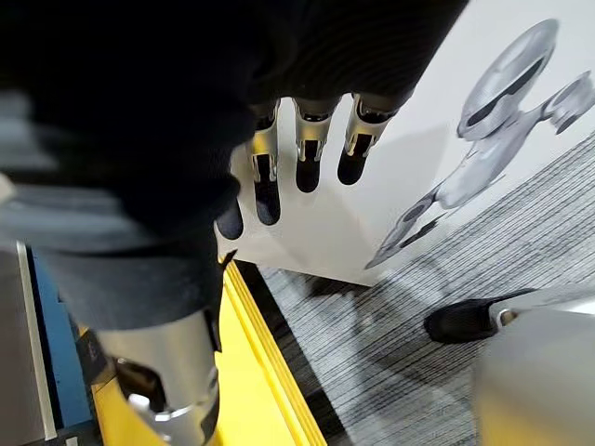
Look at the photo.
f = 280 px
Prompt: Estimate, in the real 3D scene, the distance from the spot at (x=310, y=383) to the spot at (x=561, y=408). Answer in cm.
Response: approximately 55.8 cm

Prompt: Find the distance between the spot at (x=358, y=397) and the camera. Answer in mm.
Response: approximately 567 mm

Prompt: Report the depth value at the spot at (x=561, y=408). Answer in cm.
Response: approximately 12.5 cm

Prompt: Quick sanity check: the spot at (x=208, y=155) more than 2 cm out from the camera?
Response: yes

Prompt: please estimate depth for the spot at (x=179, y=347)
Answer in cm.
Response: approximately 6.3 cm

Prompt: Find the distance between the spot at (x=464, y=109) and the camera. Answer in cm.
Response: approximately 18.8 cm

